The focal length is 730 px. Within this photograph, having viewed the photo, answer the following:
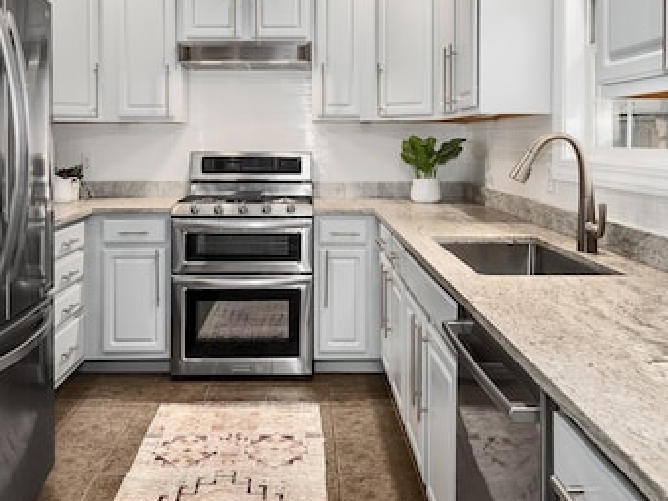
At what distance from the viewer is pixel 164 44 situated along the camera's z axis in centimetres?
402

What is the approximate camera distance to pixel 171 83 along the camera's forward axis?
13.4 feet

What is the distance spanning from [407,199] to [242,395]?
1.57m

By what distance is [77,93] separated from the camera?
154 inches

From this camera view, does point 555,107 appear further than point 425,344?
Yes

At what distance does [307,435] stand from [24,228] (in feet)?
5.18

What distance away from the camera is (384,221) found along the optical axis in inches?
136

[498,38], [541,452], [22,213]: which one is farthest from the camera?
[498,38]

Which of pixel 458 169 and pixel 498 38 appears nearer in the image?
pixel 498 38

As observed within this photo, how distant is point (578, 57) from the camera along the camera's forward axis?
2.76 m

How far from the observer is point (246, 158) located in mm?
4352

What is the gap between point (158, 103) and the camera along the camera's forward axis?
13.4ft

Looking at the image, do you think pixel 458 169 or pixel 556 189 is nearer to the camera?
pixel 556 189

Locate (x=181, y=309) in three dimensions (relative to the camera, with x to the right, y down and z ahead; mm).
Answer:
(-803, 301, 3855)

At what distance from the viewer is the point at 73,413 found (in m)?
3.48

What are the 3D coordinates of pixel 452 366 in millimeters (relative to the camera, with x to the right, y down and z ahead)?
(309, 296, 1958)

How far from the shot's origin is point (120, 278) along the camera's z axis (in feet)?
12.7

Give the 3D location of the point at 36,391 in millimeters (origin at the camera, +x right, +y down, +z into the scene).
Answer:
(-1004, 469, 2488)

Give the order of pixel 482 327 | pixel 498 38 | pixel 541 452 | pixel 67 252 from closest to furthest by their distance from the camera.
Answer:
pixel 541 452 < pixel 482 327 < pixel 498 38 < pixel 67 252

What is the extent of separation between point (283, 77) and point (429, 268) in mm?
2534

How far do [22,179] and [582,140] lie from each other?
1.99 m

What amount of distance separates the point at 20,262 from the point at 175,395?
164 centimetres

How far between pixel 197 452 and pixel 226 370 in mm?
868
